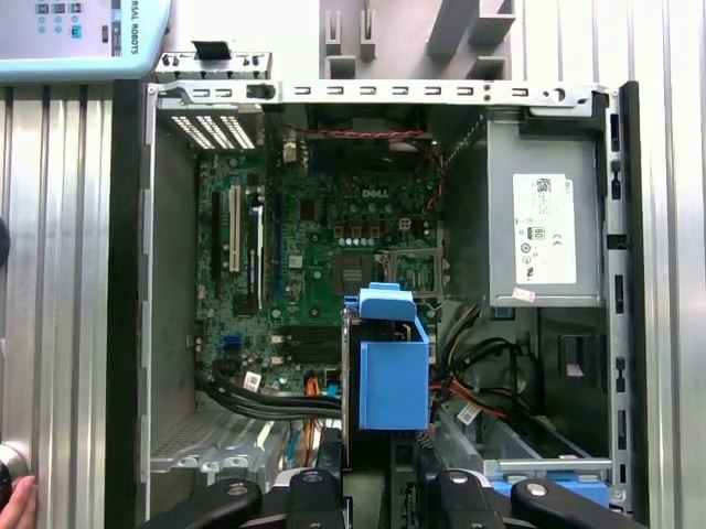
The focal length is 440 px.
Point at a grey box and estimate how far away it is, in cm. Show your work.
Location: (483, 198)
Edge pixels: (520, 136), (526, 306)
Size in the image = sqrt((526 - 520)^2 + (306 - 136)^2) = 170 px
Actual size: about 12.1 cm
Distance = focal length * actual size / size in the image = 440 * 12.1 / 170 = 31.3 cm
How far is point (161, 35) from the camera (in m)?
0.44
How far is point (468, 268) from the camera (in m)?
0.36
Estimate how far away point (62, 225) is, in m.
0.46
